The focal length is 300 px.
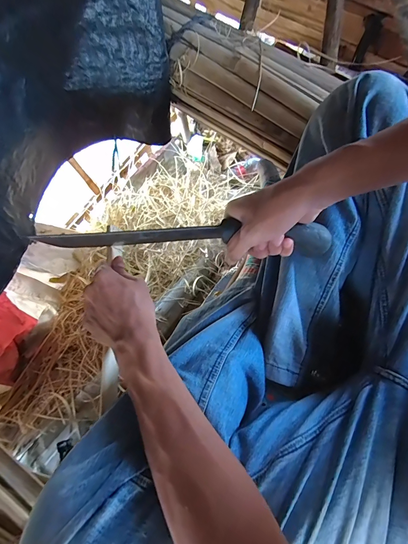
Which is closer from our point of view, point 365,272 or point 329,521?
point 329,521

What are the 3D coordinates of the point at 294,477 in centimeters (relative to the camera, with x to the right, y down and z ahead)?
(9.5, 21.5, 31.0)

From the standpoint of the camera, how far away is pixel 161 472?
261mm

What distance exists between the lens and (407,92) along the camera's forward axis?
1.213 feet

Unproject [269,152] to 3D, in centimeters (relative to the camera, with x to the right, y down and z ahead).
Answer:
(12.5, -23.0, 56.9)

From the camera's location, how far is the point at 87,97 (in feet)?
1.96

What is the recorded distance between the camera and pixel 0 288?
60.5cm

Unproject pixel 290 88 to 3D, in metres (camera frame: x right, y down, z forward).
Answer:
(0.152, -0.322, 0.518)

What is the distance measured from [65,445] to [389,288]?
87.2 centimetres

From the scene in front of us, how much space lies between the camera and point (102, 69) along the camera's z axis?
21.74 inches

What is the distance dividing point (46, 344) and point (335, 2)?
115.7cm

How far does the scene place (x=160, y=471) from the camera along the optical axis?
0.26 m

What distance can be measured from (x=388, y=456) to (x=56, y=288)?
953 millimetres

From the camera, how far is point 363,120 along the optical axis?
1.201 ft

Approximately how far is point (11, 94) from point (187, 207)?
2.084 ft

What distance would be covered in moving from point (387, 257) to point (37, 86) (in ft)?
2.08

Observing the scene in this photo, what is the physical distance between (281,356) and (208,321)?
0.364 ft

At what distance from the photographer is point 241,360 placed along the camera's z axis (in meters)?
0.38

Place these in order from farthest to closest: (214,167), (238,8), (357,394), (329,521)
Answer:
(214,167)
(238,8)
(357,394)
(329,521)

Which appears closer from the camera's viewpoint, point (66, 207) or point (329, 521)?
point (329, 521)

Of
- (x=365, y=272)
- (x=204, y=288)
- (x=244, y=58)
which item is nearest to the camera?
(x=365, y=272)

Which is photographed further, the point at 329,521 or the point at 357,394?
the point at 357,394

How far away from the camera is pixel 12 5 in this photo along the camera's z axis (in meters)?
0.41
